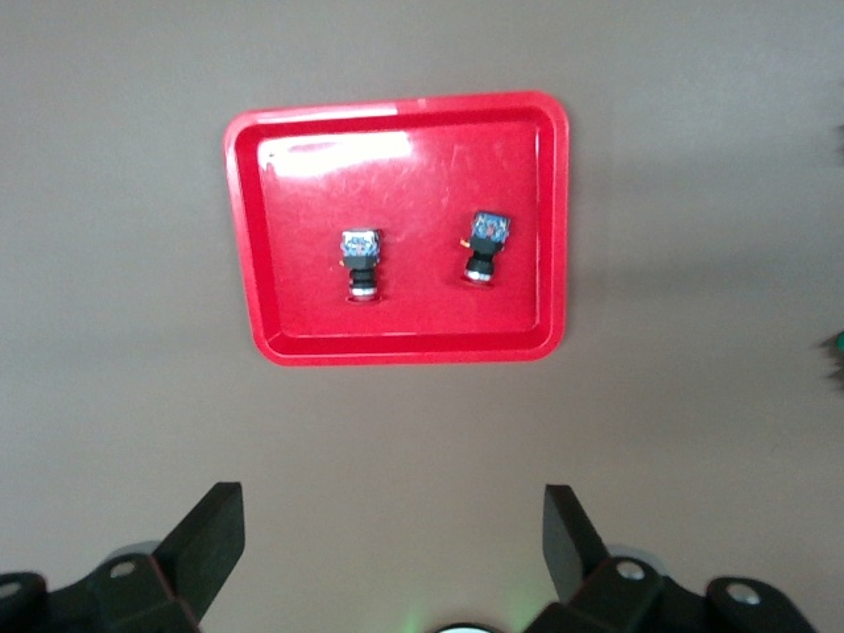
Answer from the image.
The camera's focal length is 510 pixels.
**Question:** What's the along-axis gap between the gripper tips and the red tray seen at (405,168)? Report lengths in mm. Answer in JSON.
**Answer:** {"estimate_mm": 372}

